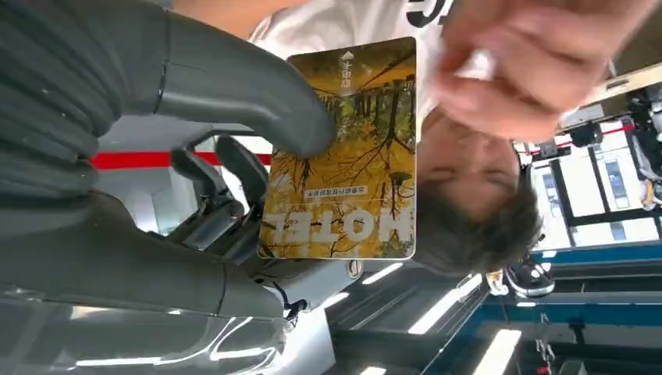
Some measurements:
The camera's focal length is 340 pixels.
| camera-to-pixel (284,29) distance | 45 cm. |
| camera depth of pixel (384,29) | 49 cm. |
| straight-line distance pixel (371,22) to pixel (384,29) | 2 cm. |
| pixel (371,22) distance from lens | 49 cm. |
